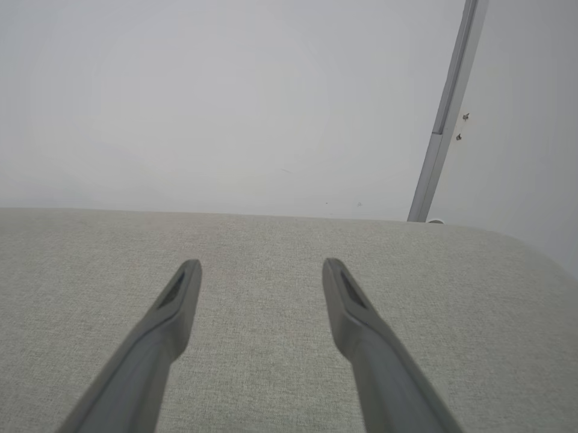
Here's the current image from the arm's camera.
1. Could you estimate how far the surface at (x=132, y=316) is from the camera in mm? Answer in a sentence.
The surface at (x=132, y=316) has a depth from the camera of 248mm.
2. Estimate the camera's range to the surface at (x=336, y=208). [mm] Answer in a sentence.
The distance from the camera to the surface at (x=336, y=208) is 607mm.
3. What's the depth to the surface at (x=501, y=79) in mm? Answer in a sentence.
Measured from the camera, the surface at (x=501, y=79) is 557mm away.
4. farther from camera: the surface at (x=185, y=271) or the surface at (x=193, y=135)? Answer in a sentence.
Of the pair the surface at (x=185, y=271) and the surface at (x=193, y=135), the one farther out is the surface at (x=193, y=135).
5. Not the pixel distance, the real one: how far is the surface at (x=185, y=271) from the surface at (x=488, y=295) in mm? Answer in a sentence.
The straight-line distance between the surface at (x=185, y=271) and the surface at (x=488, y=295) is 323mm.
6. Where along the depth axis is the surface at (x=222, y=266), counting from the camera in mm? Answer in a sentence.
The estimated depth of the surface at (x=222, y=266) from the camera is 314mm.
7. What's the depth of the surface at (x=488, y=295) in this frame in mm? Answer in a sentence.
From the viewpoint of this photo, the surface at (x=488, y=295) is 312mm away.
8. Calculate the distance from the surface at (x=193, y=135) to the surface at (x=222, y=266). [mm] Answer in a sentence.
A straight line from the surface at (x=193, y=135) to the surface at (x=222, y=266) would be 310mm long.
